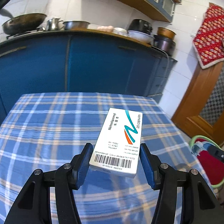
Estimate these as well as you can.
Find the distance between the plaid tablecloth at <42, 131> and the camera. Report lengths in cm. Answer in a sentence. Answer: Along the camera's viewing axis, the plaid tablecloth at <42, 131> is 21.5 centimeters out.
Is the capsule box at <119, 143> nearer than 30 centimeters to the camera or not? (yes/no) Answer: yes
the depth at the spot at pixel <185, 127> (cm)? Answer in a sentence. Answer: The distance from the camera to the spot at pixel <185, 127> is 113.2 centimeters.
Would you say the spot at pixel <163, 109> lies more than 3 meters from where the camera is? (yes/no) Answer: no
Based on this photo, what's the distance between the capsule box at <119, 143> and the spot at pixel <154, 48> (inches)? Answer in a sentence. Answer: The 3D distance between the capsule box at <119, 143> and the spot at pixel <154, 48> comes to 47.5 inches.
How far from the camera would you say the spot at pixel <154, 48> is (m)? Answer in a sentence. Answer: In camera coordinates, the spot at pixel <154, 48> has a depth of 0.952 meters.
